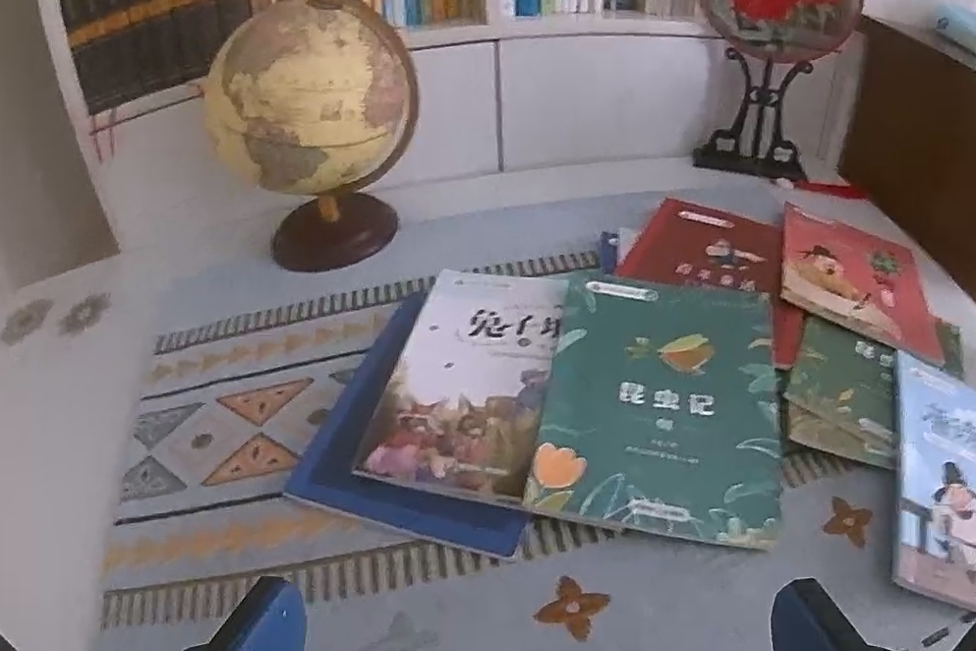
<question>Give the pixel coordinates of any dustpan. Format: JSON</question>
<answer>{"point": null}</answer>
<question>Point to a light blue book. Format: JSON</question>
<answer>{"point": [968, 497]}</answer>
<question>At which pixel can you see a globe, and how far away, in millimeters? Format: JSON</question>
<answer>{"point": [310, 98], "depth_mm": 416}</answer>
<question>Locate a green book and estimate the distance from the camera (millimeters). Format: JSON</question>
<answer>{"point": [663, 413], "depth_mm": 414}</answer>
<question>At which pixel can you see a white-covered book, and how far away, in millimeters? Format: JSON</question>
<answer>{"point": [457, 388], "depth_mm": 440}</answer>
